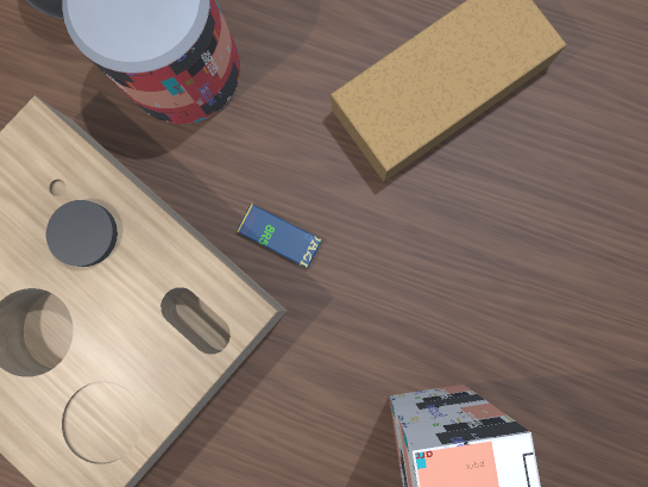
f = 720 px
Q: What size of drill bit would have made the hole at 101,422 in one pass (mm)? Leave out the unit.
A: 43
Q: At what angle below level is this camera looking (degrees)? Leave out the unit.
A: 85
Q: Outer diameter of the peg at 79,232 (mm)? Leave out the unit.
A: 36
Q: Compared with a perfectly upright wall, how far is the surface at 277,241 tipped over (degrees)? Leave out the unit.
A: 90
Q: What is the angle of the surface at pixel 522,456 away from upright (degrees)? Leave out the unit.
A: 90
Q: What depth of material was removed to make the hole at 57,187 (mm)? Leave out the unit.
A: 4
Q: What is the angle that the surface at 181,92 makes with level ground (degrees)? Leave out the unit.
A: 90
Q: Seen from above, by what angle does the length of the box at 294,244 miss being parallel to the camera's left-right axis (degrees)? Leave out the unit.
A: 27
